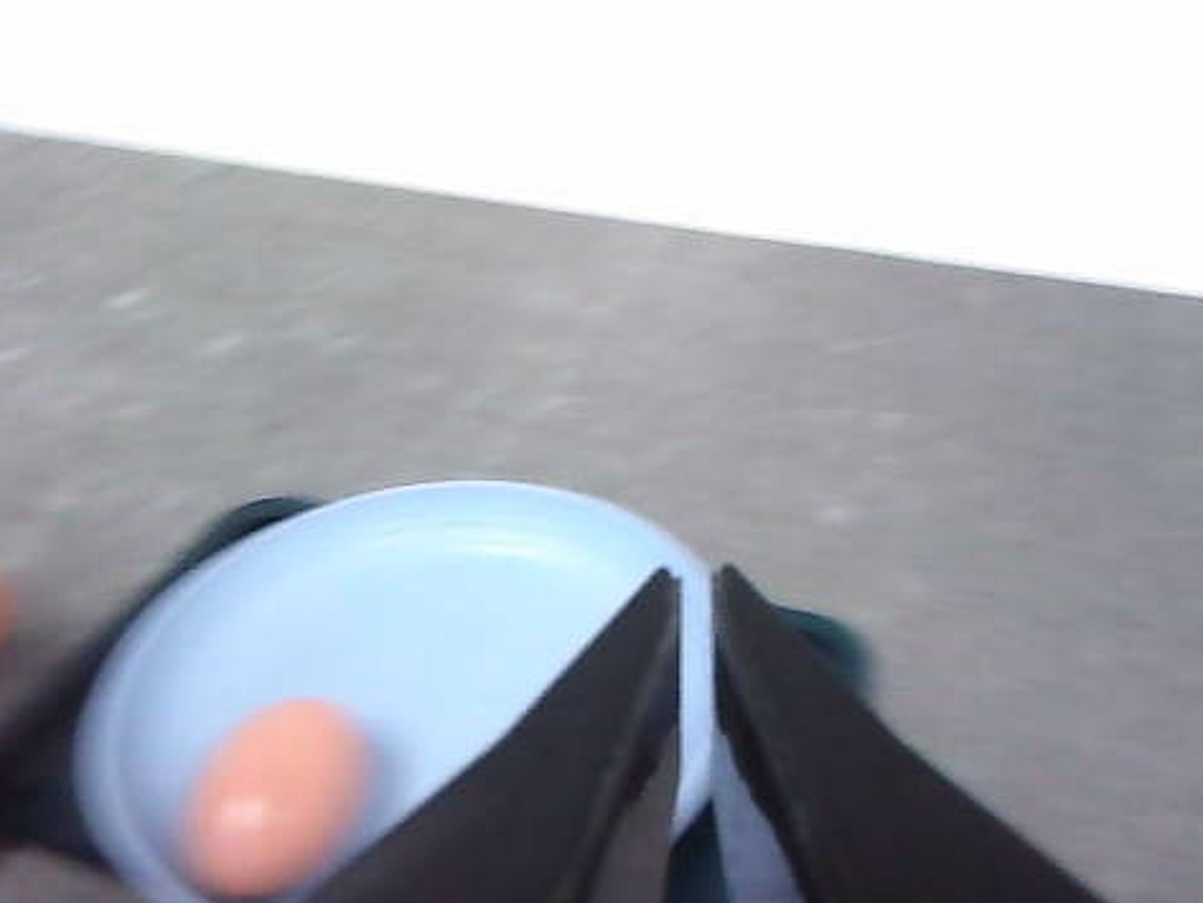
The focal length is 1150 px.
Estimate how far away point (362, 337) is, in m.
0.62
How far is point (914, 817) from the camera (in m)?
0.07
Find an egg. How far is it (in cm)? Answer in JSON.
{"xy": [275, 799], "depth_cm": 31.5}
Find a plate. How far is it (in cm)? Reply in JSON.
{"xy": [418, 606], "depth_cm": 42.6}
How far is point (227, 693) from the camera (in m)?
0.39
